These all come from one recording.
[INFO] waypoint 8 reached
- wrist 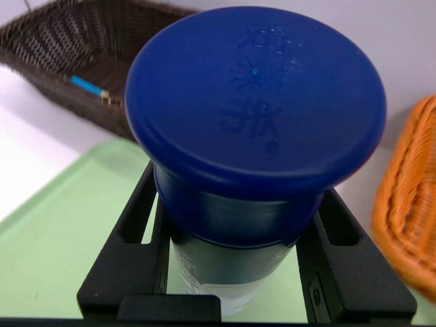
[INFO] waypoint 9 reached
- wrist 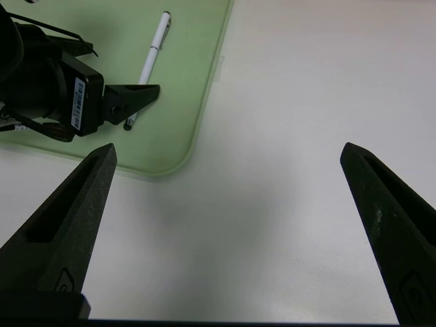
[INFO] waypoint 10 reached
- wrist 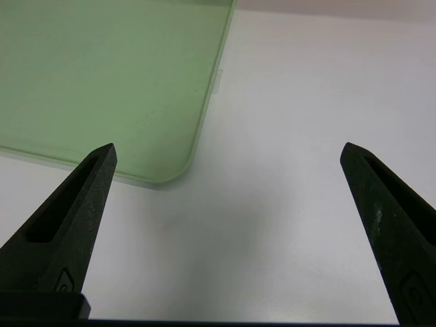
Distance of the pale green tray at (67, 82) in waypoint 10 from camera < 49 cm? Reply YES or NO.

YES

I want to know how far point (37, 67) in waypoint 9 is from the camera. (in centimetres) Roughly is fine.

20 cm

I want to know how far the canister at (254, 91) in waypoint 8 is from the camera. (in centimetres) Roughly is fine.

6 cm

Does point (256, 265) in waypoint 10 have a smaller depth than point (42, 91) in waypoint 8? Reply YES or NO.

YES

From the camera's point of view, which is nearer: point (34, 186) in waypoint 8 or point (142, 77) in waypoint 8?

Point (142, 77) in waypoint 8

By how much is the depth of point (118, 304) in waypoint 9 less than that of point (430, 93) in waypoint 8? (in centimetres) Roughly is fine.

6 cm

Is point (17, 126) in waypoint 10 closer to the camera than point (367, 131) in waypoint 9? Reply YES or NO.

NO

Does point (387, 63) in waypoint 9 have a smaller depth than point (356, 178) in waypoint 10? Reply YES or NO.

NO

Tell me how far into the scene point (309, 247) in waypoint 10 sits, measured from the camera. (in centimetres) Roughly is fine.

25 cm

